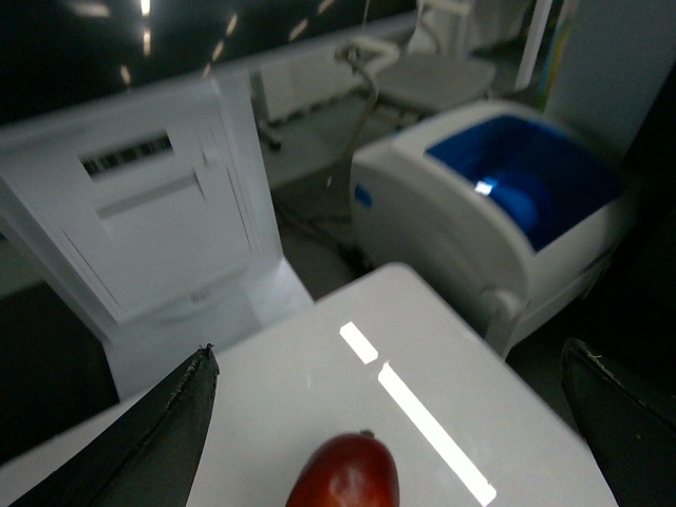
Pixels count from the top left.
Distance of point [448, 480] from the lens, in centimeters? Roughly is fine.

The depth is 27 cm.

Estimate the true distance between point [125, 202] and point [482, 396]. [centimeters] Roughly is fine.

roughly 28 cm

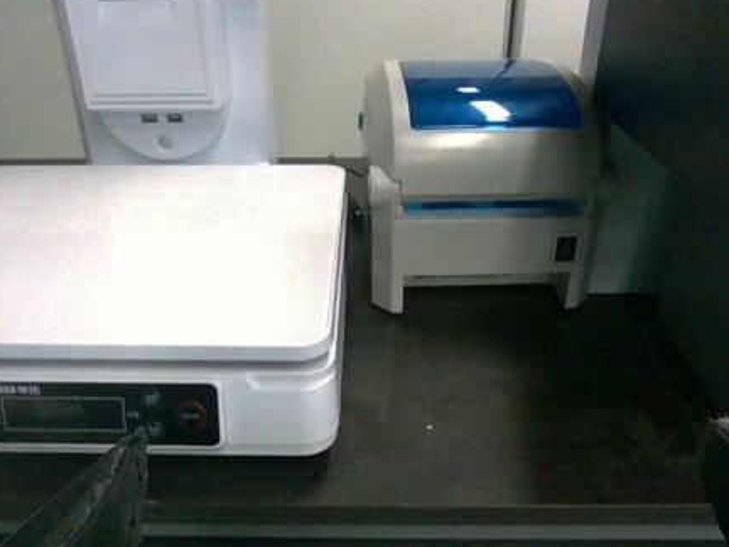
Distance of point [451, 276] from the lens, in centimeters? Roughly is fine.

The depth is 54 cm.

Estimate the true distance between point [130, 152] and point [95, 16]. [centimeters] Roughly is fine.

roughly 13 cm

